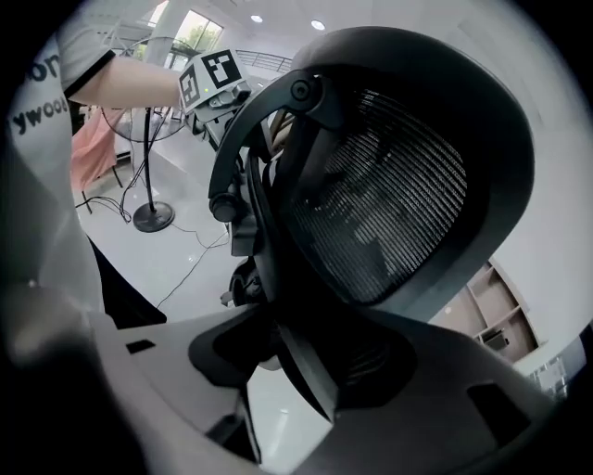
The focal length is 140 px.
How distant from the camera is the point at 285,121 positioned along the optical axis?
230.1cm
